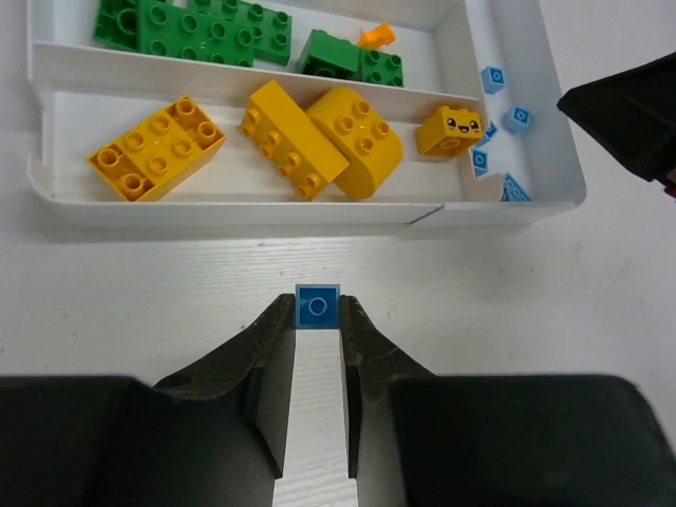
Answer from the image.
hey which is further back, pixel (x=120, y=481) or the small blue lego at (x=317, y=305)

It would be the small blue lego at (x=317, y=305).

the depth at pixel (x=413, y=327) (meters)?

About 0.271 meters from the camera.

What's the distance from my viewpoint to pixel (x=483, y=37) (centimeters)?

I'd say 35.3 centimeters.

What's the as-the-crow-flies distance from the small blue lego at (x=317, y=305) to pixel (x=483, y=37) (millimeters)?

Approximately 320 millimeters.

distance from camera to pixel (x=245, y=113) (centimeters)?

23.3 centimeters or so.

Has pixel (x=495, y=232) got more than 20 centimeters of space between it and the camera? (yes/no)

Yes.

